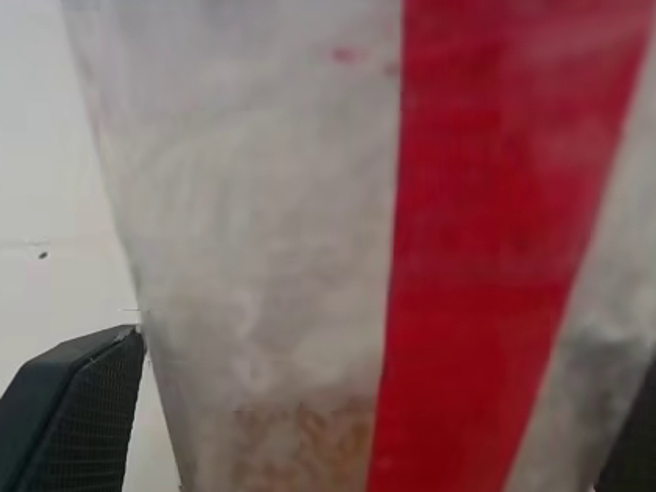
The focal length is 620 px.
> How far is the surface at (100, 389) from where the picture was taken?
around 7.7 centimeters
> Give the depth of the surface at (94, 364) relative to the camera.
around 7.6 centimeters
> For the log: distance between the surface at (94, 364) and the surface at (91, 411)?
around 0.6 centimeters
